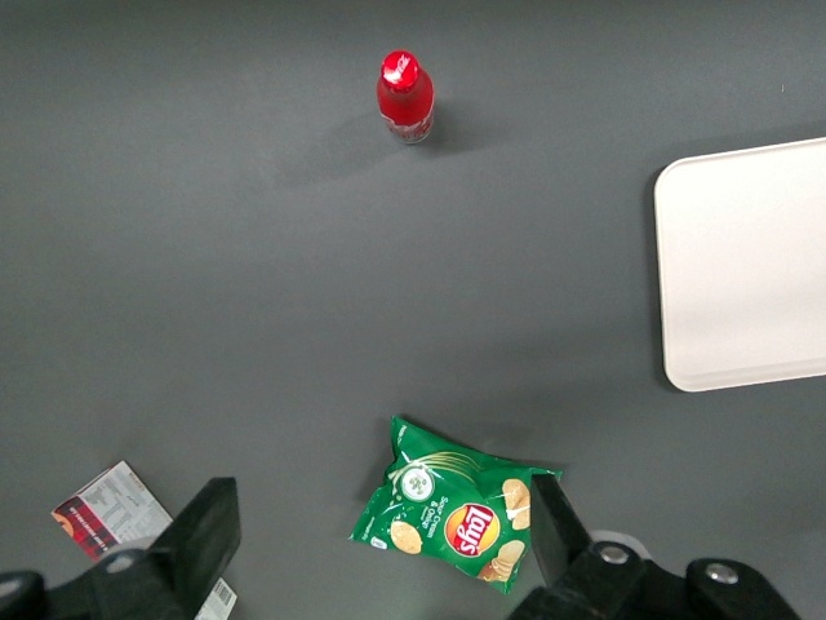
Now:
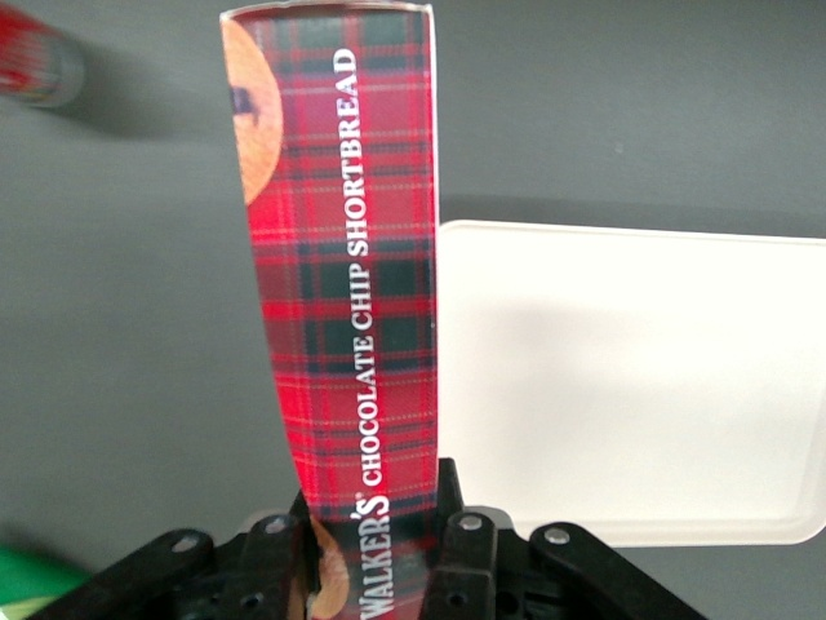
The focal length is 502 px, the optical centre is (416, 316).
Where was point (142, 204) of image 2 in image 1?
[464, 189]
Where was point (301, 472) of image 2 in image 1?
moved
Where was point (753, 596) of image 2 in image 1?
out of view
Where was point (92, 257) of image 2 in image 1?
[435, 229]
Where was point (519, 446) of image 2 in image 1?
[734, 312]
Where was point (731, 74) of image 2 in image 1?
out of view
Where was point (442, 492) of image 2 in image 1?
on the gripper
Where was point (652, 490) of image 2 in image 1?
out of view
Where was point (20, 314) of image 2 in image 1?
[392, 276]
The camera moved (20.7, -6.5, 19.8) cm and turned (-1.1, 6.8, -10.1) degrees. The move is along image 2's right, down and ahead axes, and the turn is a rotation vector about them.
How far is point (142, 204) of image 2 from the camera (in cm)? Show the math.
In image 1: (464, 189)
Lens distortion: small
Without the rotation = (464, 189) rotated by (1.1, -6.8, 10.1) degrees = (427, 185)
Disparity in x = 427 - 142 = 285 px
Pixels from centre = 427 - 416 = 11 px
Depth = (focal length * move right - pixels from centre * move ahead) / disparity = (502 * 20.7 - 11 * 19.8) / 285 = (10391.4 - 217.8) / 285 = 10173.6 / 285 = 35.7 cm
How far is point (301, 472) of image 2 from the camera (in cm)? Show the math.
In image 1: it moved, so can't triangulate
Depth by eye ~ 12.3 cm
